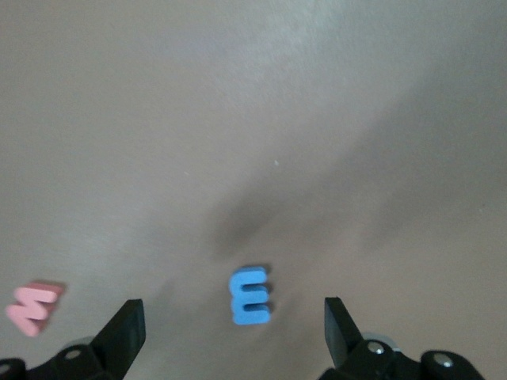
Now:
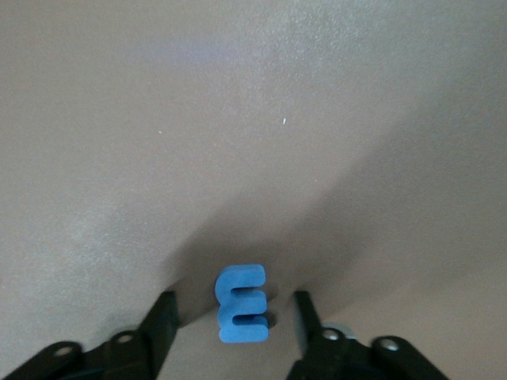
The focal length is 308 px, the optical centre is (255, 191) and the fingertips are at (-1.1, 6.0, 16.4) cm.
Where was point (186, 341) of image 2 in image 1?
[207, 325]
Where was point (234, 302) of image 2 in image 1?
[243, 295]
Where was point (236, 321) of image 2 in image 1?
[245, 308]
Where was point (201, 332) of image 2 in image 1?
[219, 317]
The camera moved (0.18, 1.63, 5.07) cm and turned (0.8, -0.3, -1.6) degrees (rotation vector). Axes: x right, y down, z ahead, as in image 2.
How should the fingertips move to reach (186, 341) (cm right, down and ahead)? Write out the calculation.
In image 1: (207, 325)
Lens distortion: small
Corrected for the turn = (207, 325) rotated by (-0.8, 0.3, 1.6) degrees = (205, 329)
Disparity in x = 205 − 186 = 19 px
Pixels from centre = 205 − 255 = -50 px
Depth = (focal length × move right − pixels from centre × move ahead) / disparity = (308 × 0.18 − (-50) × 5.07) / 19 = (55.44 − (-253.5)) / 19 = 308.94 / 19 = 16.3 cm
Right of the camera = (x − centre x) × depth / focal length = (186 − 255) × 16.3 / 308 = -3.7 cm
Down from the camera = (y − centre y) × depth / focal length = (341 − 191) × 16.3 / 308 = 7.9 cm
Offset = (right, down, depth) − fingertips = (-3.7, 7.9, 16.3) − (-1.1, 6.0, 16.4) = (-2.6, 1.9, -0.1) cm
Between the fingers? no
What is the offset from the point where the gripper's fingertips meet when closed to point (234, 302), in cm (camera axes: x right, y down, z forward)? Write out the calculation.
In image 1: (243, 295)
Lens distortion: small
Corrected for the turn = (243, 295) rotated by (-0.8, 0.3, 1.6) degrees = (242, 299)
Disparity in x = 242 − 234 = 8 px, too small to triangulate
Depth ≈ 14.1 cm
Right of the camera = (x − centre x) × depth / focal length = (234 − 255) × 14.1 / 308 = -1.0 cm
Down from the camera = (y − centre y) × depth / focal length = (302 − 191) × 14.1 / 308 = 5.1 cm
Offset = (right, down, depth) − fingertips = (-1.0, 5.1, 14.1) − (-1.1, 6.0, 16.4) = (0.1, -0.9, -2.3) cm
Between the fingers? maybe
